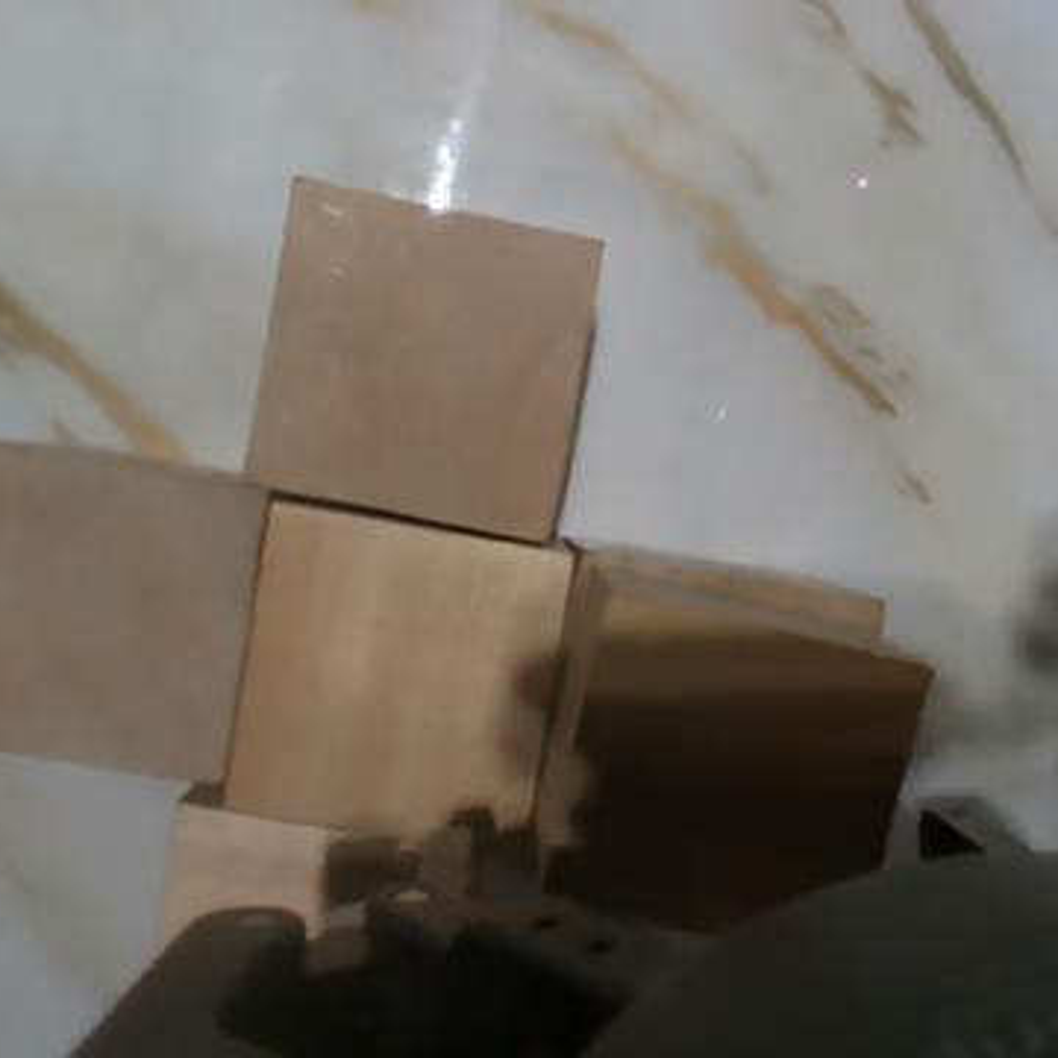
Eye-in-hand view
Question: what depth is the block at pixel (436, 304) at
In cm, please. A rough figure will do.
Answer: 24 cm

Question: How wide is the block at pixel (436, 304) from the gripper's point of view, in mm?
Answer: 58 mm

